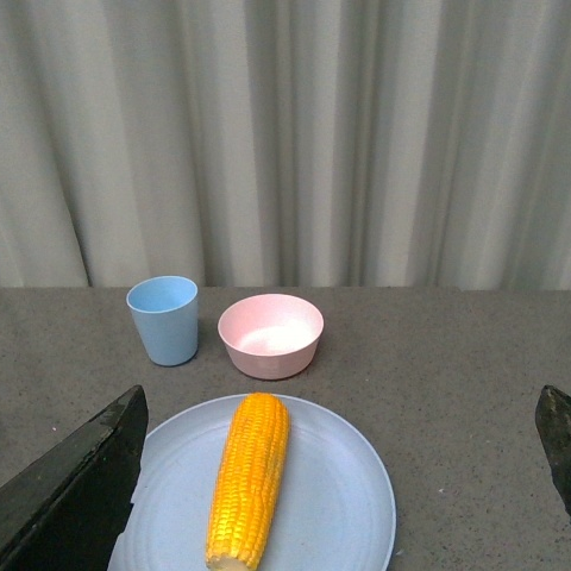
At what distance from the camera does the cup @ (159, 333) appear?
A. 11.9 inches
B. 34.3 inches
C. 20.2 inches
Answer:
C. 20.2 inches
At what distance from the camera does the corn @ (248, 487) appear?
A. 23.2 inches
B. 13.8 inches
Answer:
B. 13.8 inches
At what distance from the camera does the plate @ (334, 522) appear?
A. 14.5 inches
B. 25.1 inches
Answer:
A. 14.5 inches
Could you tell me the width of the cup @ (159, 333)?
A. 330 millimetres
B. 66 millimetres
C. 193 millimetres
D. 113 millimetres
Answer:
B. 66 millimetres
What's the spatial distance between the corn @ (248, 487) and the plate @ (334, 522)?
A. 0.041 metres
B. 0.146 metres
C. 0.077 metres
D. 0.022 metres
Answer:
C. 0.077 metres
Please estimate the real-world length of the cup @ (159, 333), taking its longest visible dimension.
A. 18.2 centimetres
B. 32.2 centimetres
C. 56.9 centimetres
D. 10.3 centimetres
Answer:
D. 10.3 centimetres
